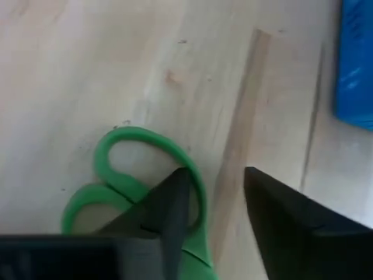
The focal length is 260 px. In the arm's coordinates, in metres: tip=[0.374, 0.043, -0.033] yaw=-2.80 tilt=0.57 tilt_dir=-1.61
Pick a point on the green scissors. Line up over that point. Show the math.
Green scissors: pixel (129, 187)
Where the gripper would land: (221, 182)
Offset right in the image ~ -0.038 m
Offset up in the image ~ -0.001 m
Image right, in the arm's axes = (cos(yaw), sin(yaw)) = (cos(-2.80), sin(-2.80)) = (-0.942, -0.335)
Image up, in the arm's axes = (-sin(yaw), cos(yaw)) = (0.335, -0.942)
Move = offset right * image right + offset up * image up = -0.038 * (-0.942, -0.335) + (-0.001) * (0.335, -0.942) = (0.035, 0.014) m
Target = tip + move = (0.374, 0.043) + (0.035, 0.014) = (0.409, 0.057) m
Length of the move = sqrt(0.035**2 + 0.014**2) = 0.038 m
Already lined up (within 0.02 m)? 0.038 >= 0.02, so no
